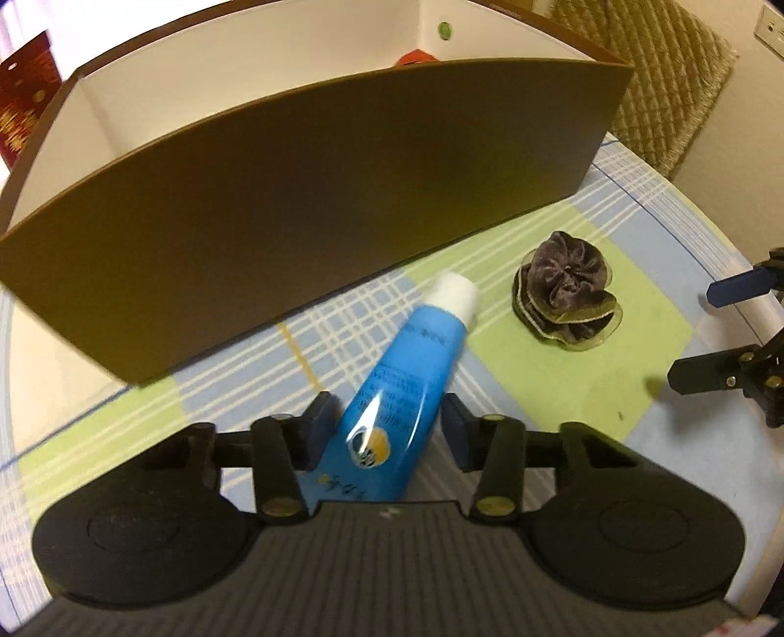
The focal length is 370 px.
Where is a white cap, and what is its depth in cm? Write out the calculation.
Pixel: (453, 293)
Opposite edges: (433, 284), (475, 308)
Span in pixels = sqrt((475 - 433)^2 + (308 - 284)^2) = 48 px
True span ≈ 2.4 cm
Depth = focal length * true span / span in pixels = 370 * 2.4 / 48 = 18.5 cm
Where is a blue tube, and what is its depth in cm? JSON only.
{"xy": [368, 461], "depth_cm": 13.1}
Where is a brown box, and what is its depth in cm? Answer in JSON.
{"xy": [238, 164], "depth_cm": 10.3}
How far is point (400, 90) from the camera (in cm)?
11.0
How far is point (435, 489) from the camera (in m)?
0.149
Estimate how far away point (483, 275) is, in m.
0.211
